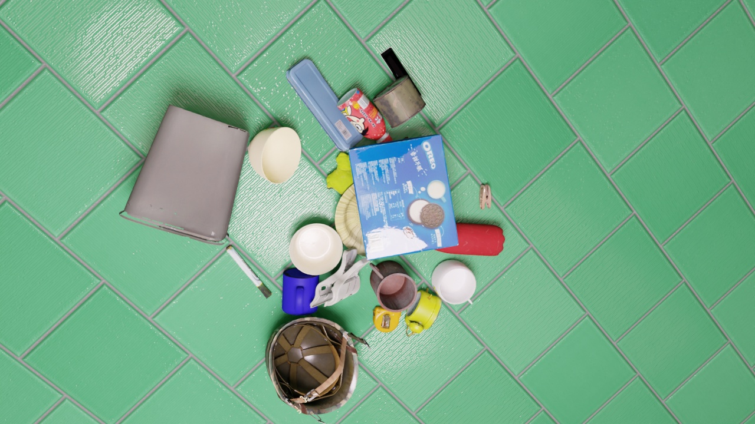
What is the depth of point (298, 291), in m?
1.140
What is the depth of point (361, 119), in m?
1.111
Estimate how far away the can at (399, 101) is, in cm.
114.2
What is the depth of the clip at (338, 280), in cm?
117.6
